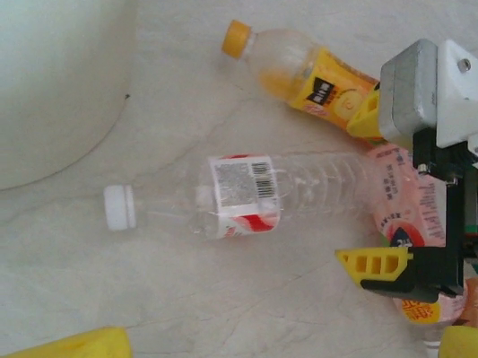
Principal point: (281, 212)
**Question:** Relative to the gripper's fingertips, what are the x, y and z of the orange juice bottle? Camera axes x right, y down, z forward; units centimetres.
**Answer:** (1.3, -16.6, 23.0)

